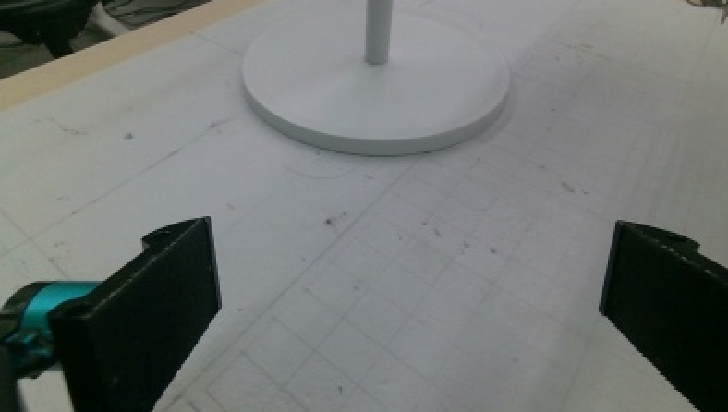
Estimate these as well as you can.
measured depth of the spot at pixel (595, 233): 0.220 m
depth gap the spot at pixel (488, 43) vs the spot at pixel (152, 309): 0.274 m
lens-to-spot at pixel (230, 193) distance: 0.236 m
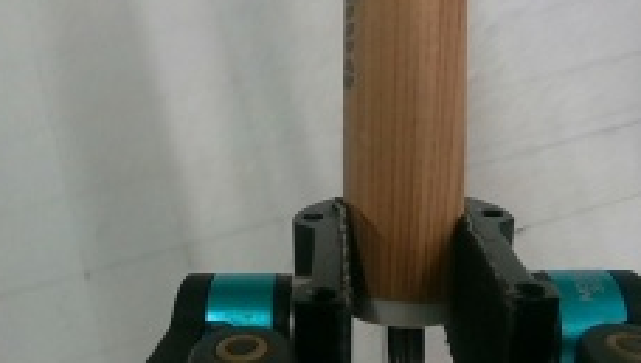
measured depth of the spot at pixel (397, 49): 0.089 m
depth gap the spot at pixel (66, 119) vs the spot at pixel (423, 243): 0.066 m
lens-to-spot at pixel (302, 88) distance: 0.165 m
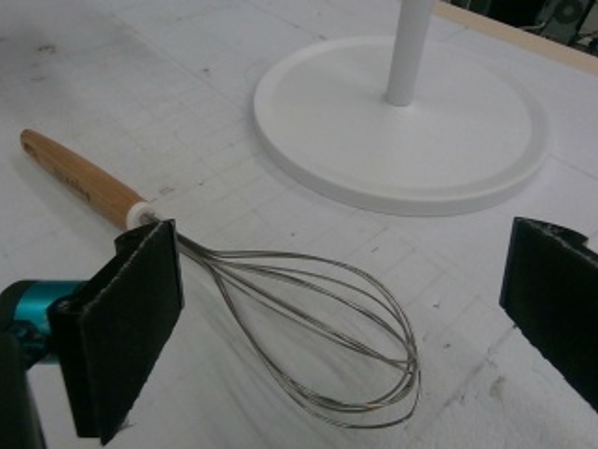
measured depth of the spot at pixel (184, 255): 0.210 m
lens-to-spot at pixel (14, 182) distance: 0.247 m
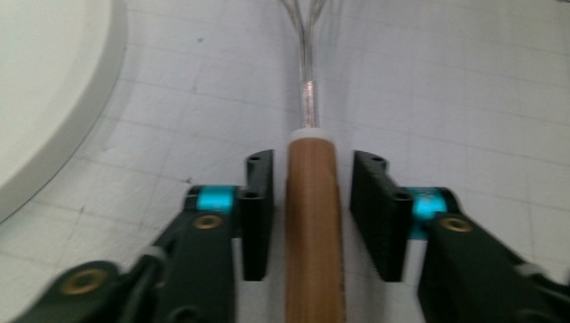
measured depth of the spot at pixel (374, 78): 0.133 m
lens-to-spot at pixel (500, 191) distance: 0.115 m
